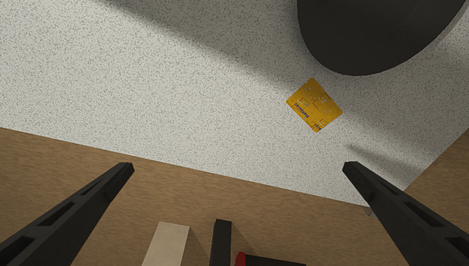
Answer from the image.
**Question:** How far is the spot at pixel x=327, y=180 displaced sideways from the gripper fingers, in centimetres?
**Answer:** right 19 centimetres

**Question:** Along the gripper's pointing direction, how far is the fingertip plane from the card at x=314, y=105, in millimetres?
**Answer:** 208 millimetres

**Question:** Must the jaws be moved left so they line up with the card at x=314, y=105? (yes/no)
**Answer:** no

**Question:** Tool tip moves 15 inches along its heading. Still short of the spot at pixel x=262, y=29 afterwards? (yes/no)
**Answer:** no

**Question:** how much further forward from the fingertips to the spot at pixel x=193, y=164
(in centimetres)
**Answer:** 21 centimetres

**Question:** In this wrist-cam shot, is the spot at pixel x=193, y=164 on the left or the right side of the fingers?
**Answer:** left

